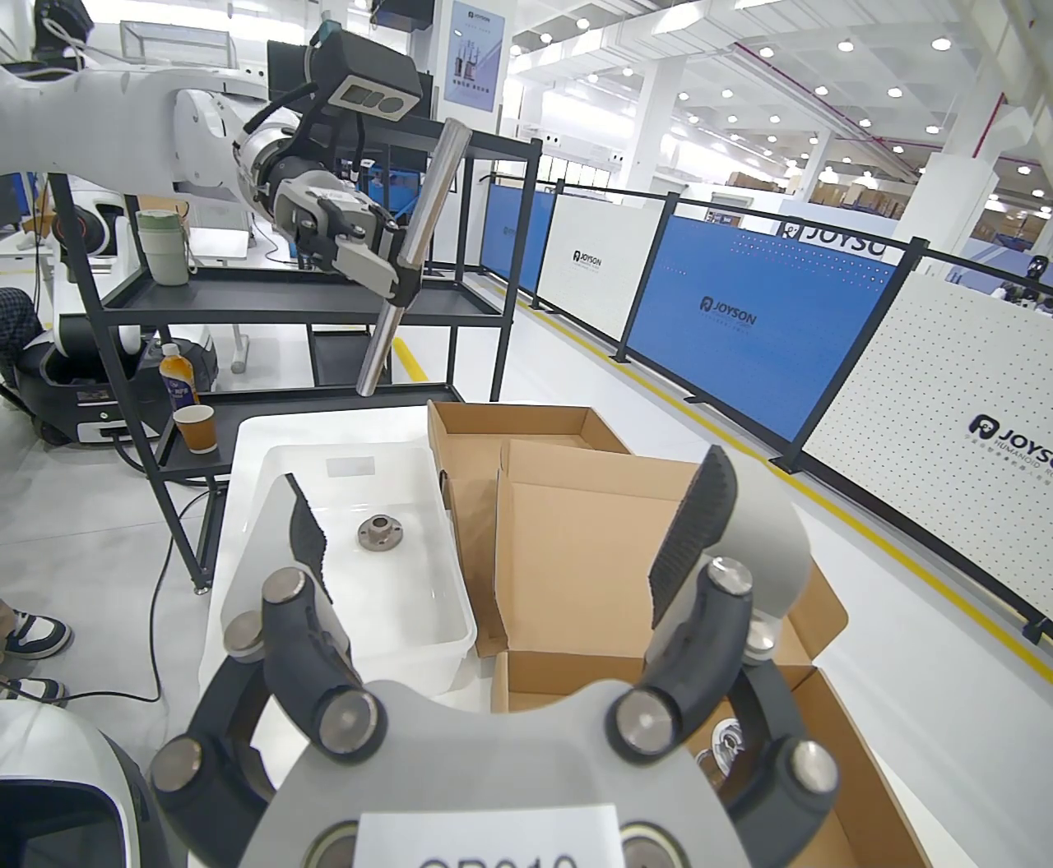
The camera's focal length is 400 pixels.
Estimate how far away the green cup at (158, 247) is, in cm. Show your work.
Real size ≈ 8.5 cm
Edges: (143, 250), (186, 244)
Size in pixels = √((186 - 143)² + (250 - 244)²) = 43 px
Depth = focal length · real size / size in pixels = 400 · 8.5 / 43 = 79.1 cm
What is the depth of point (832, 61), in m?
3.19
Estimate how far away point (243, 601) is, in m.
0.08
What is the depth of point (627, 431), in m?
2.02
